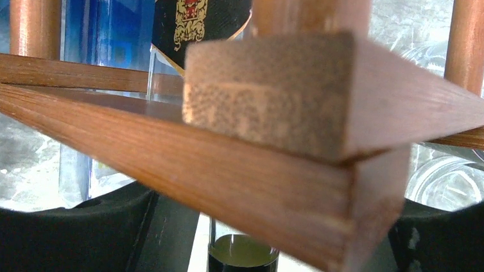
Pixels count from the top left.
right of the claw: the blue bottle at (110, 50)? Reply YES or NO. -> NO
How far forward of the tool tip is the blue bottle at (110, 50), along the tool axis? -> 0.060 meters
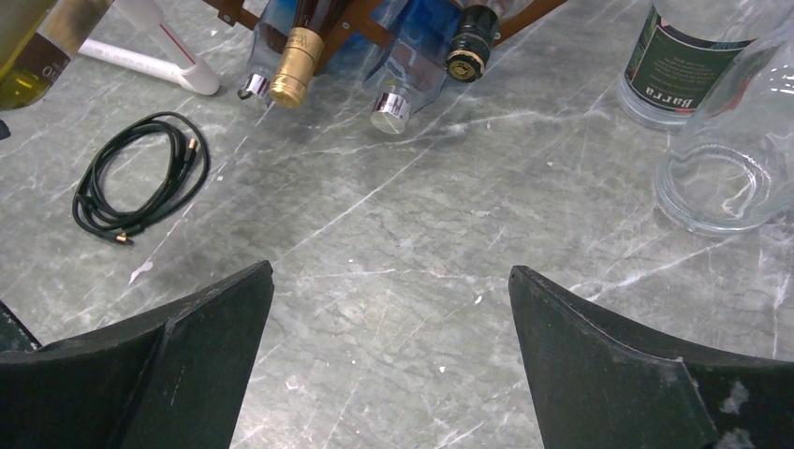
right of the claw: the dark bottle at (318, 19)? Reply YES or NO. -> NO
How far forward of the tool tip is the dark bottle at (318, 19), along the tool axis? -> 0.277 meters
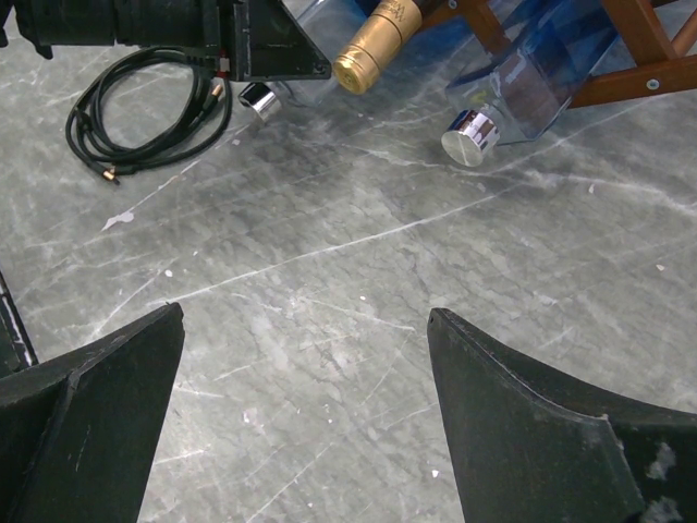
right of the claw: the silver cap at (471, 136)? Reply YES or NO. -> YES
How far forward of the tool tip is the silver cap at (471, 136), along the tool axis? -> 0.187 meters
